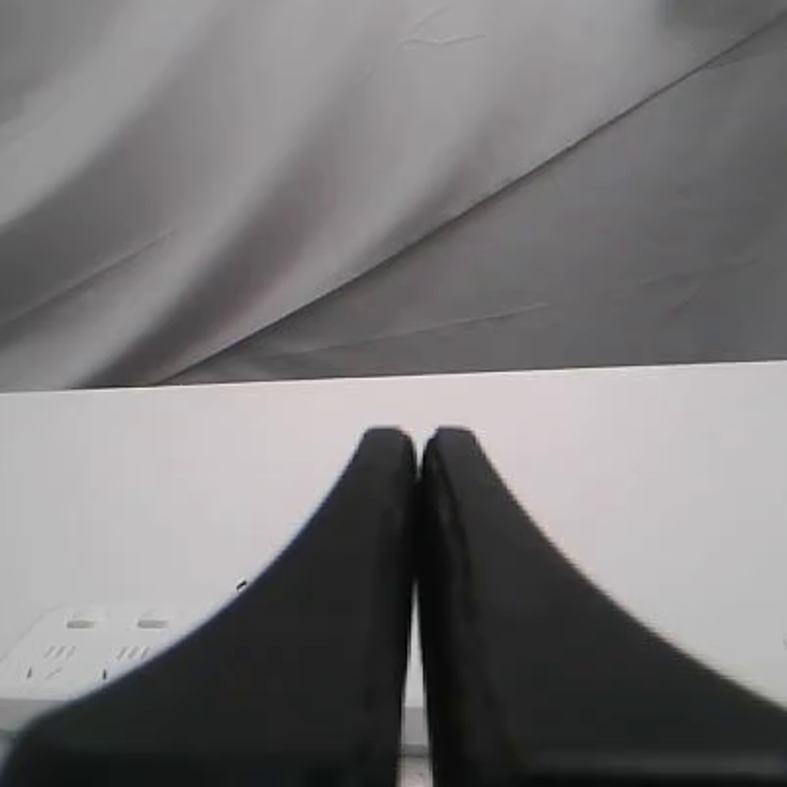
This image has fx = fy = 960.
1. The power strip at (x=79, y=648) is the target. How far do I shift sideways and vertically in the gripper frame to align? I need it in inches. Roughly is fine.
Move the gripper 6 in to the left and 10 in down.
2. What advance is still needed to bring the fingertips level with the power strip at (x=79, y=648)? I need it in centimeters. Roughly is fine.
29 cm.
